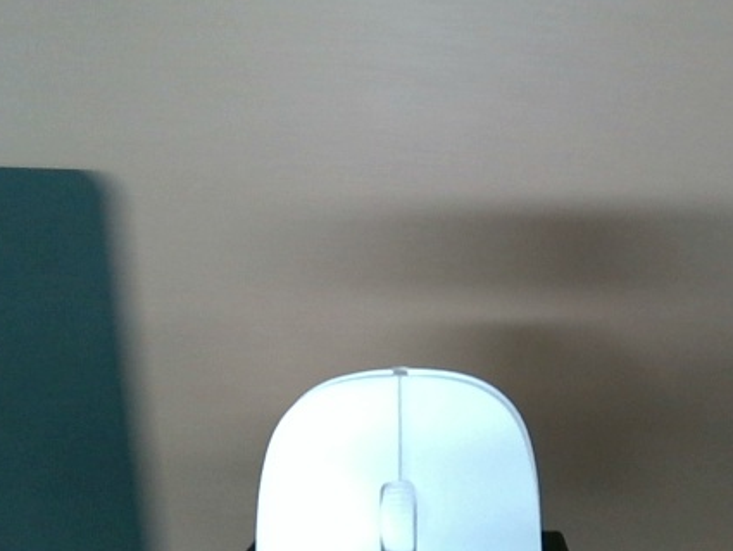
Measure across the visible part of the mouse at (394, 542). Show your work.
True size ≈ 5.8 cm
Edge pixels: (256, 542), (540, 542)
Apparent size = 540 - 256 = 284 px
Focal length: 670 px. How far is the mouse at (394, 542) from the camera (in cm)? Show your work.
Distance from the camera = focal length × true size / apparent size = 670 × 5.8 / 284 = 13.7 cm
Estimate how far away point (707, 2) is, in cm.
22.0
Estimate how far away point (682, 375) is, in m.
0.256
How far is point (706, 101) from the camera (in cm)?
22.8
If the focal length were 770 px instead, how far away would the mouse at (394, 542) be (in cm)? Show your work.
Distance from the camera = focal length × true size / apparent size = 770 × 5.8 / 284 = 15.7 cm
